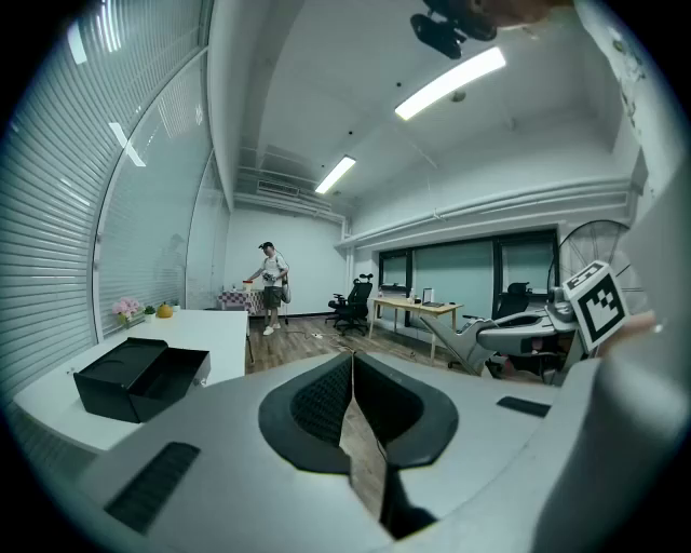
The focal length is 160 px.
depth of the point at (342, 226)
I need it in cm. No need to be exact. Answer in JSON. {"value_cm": 488}
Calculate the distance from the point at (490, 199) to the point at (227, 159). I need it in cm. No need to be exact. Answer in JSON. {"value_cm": 398}
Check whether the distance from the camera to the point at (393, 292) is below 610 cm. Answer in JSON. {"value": true}
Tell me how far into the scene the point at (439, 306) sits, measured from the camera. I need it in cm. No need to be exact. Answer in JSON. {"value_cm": 218}
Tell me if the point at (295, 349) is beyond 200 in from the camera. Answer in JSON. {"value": false}
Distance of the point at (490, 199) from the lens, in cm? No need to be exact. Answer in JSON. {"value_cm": 170}
